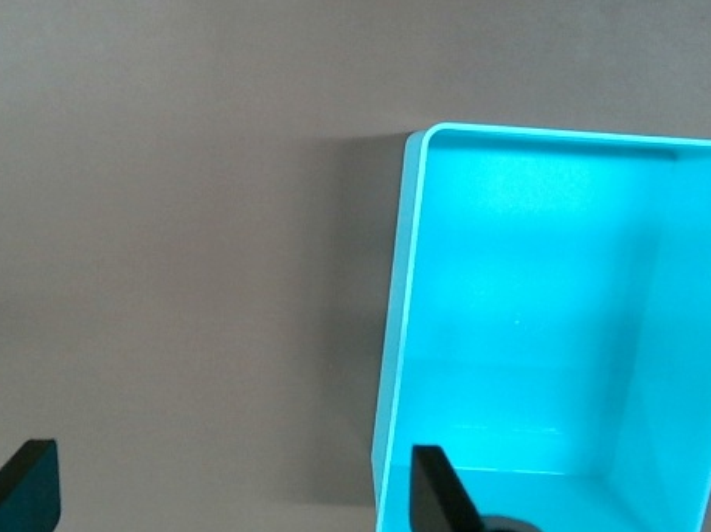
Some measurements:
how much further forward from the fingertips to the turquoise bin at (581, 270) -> 34.1 cm
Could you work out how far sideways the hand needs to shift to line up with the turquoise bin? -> 26.9 cm right
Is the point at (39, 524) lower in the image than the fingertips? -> yes
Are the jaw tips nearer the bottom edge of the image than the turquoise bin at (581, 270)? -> yes
